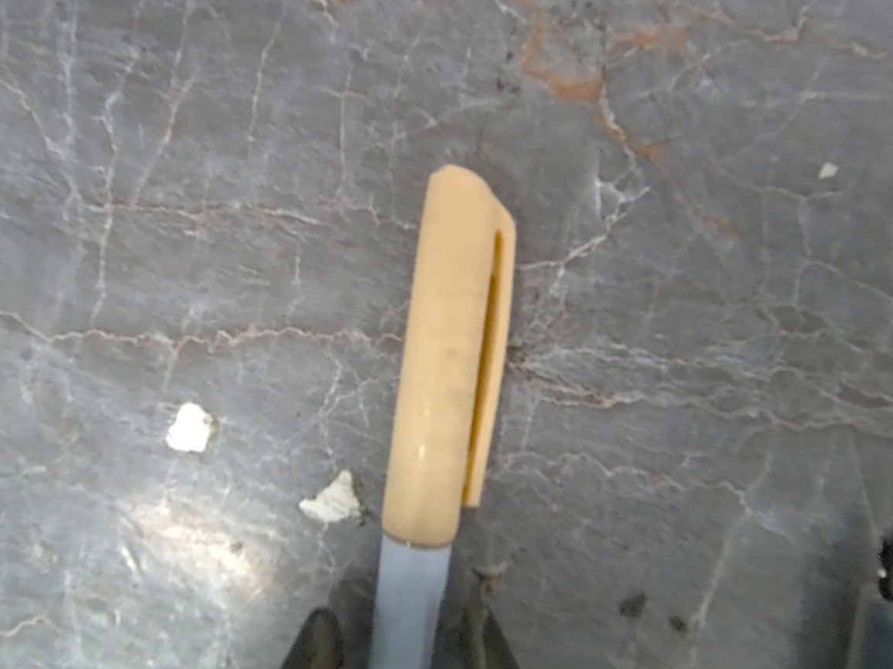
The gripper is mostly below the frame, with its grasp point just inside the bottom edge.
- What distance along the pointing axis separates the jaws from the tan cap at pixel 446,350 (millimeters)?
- Around 13 millimeters
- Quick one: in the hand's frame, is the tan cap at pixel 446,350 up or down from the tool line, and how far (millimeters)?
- 49 millimeters up
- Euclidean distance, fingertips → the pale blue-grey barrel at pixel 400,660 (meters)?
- Around 0.011 meters
